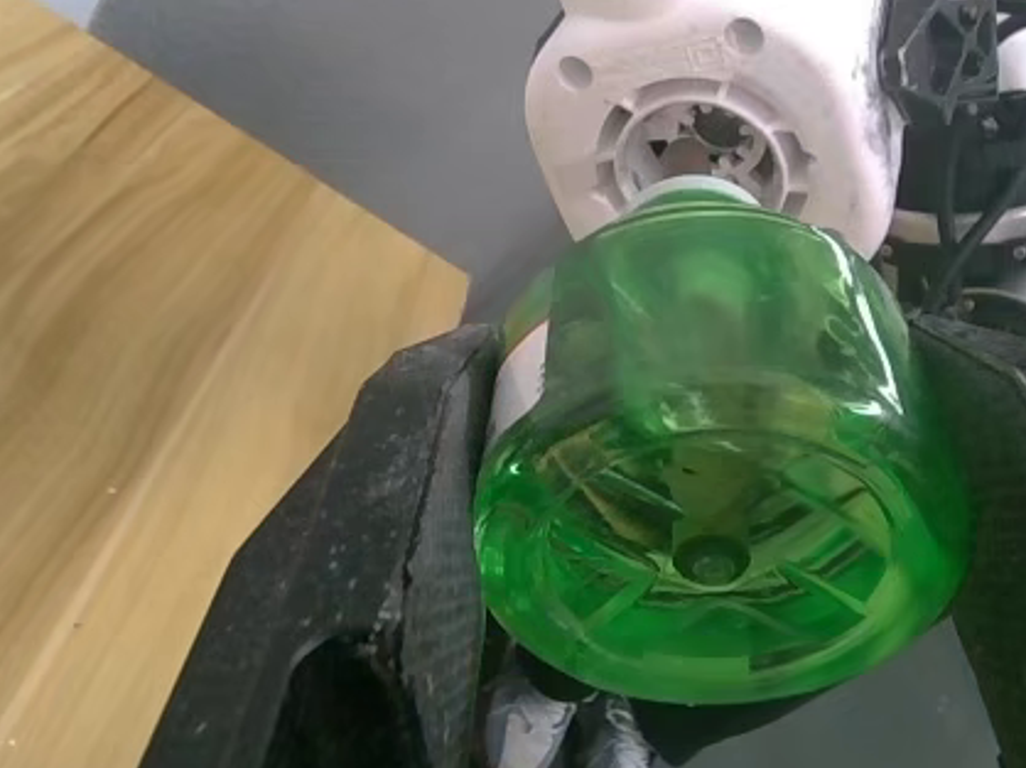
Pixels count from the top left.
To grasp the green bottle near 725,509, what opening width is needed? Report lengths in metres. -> 0.040 m
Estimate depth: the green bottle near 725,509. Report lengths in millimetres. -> 81 mm
